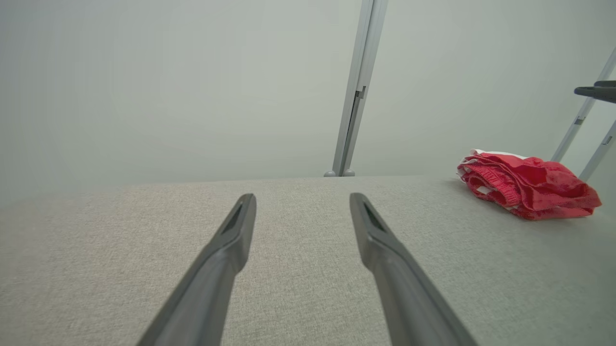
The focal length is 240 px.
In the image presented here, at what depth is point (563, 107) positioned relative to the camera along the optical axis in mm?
851

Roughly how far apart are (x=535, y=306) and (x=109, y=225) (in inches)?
17.83

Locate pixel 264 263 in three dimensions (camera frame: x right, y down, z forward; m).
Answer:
(-0.041, 0.093, 0.231)

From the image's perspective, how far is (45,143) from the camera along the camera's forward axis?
0.48 meters

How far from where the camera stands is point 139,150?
0.56 meters

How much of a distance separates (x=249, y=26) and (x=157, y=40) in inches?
7.35

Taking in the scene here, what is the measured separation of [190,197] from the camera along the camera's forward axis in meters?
0.33

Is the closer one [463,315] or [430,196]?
[463,315]

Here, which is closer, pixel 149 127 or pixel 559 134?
pixel 149 127

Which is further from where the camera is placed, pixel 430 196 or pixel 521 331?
pixel 430 196

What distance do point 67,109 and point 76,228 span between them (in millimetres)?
367

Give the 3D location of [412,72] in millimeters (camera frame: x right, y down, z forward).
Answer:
(301, -273, 669)

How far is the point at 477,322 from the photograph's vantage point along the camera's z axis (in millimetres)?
194

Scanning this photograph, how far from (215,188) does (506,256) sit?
391mm

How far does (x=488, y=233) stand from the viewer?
1.010ft

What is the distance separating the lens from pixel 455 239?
28.9 centimetres

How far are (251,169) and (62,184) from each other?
44.3 cm

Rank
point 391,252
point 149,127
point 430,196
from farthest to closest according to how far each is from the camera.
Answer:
point 149,127
point 430,196
point 391,252

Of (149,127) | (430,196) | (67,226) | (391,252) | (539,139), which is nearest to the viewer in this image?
(391,252)

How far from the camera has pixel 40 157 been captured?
0.49m

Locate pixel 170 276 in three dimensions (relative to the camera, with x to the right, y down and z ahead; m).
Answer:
(-0.122, 0.097, 0.209)

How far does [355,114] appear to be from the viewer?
2.254 feet

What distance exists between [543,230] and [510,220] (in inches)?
1.72
